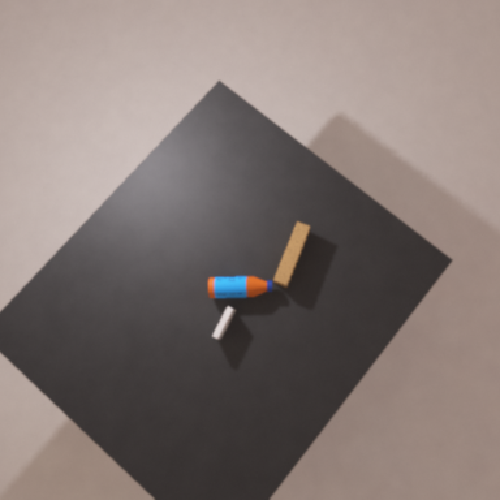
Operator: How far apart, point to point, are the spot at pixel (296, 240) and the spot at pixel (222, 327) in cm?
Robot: 29.5
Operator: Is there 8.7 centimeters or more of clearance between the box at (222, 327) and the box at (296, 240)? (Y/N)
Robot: Y
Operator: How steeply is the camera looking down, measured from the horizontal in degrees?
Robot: 78
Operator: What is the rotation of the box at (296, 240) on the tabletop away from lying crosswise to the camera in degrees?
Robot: 67
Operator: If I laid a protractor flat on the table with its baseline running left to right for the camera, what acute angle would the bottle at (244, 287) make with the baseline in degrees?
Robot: 1
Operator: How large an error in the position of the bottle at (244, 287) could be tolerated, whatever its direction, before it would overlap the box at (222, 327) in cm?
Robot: 2.4
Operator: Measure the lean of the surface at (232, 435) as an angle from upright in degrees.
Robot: 90
